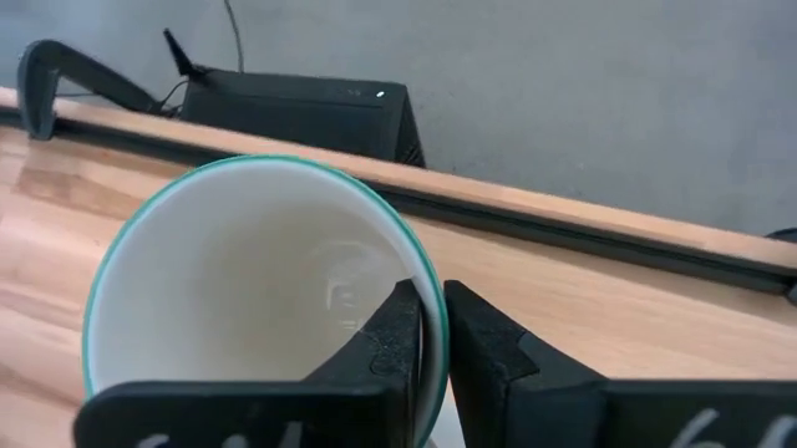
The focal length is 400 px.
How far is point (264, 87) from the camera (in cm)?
76.4
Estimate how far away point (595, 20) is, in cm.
115.4
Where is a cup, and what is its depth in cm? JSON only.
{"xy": [262, 255], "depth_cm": 12.6}
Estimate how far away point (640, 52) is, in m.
1.119
